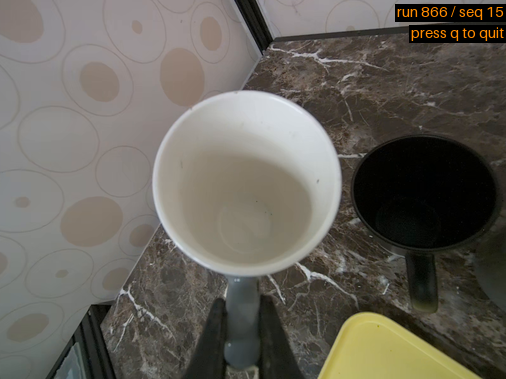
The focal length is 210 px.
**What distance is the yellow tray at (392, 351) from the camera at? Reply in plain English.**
It's roughly 0.211 m from the lens.

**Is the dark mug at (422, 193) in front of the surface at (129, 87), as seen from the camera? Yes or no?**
yes

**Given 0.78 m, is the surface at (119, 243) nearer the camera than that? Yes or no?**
yes

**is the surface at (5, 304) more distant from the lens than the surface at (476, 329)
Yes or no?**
yes

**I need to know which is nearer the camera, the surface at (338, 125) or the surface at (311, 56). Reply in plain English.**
The surface at (338, 125), by the look of it.

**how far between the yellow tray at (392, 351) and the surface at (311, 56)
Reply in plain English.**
Best guess: 0.444 m.

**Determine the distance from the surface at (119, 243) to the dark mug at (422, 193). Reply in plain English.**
Around 0.550 m.

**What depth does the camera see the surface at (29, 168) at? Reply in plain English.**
Estimated at 0.323 m.

